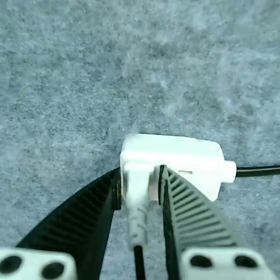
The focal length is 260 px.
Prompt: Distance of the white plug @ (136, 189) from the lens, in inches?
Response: 4.9 inches or so.

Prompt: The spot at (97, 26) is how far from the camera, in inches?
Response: Close to 3.3 inches.

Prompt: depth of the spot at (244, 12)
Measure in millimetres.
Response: 76 millimetres.

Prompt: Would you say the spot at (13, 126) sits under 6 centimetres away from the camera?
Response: nope

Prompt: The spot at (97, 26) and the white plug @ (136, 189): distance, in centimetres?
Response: My estimate is 7.3 centimetres.

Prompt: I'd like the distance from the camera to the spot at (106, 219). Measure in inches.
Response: Looks like 4.2 inches.

